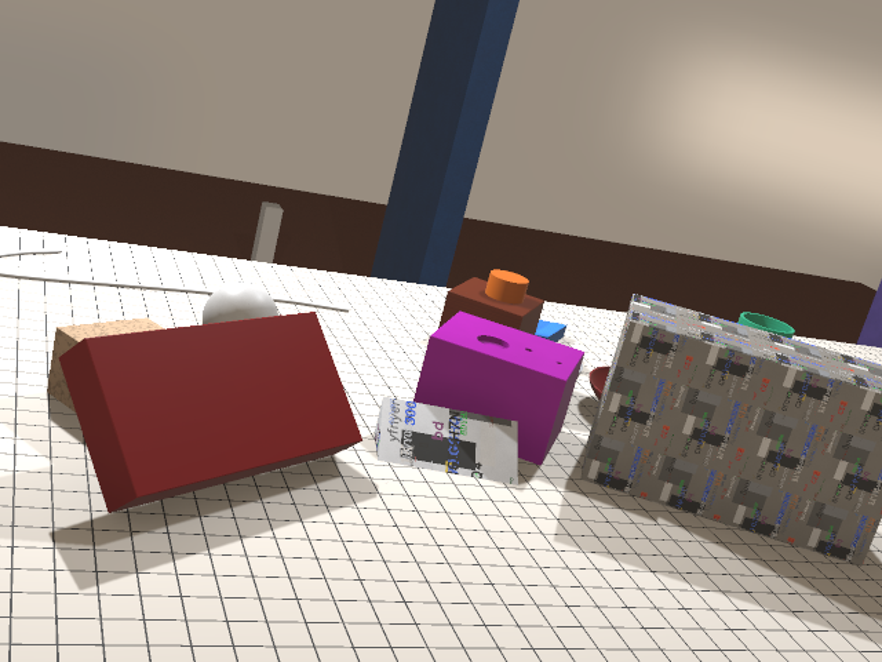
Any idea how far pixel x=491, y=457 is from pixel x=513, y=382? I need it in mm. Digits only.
57
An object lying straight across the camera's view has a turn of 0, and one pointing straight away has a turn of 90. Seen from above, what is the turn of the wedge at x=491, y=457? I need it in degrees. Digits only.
6
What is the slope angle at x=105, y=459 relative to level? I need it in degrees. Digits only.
90
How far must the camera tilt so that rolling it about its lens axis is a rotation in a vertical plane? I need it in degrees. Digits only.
18
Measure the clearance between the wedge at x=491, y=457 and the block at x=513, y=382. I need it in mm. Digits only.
4
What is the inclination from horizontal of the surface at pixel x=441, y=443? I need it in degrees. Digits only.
32
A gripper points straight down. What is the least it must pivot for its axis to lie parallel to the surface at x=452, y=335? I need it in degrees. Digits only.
89
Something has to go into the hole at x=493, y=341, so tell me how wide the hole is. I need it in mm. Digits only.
24
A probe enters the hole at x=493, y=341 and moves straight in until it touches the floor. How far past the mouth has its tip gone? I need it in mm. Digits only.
4
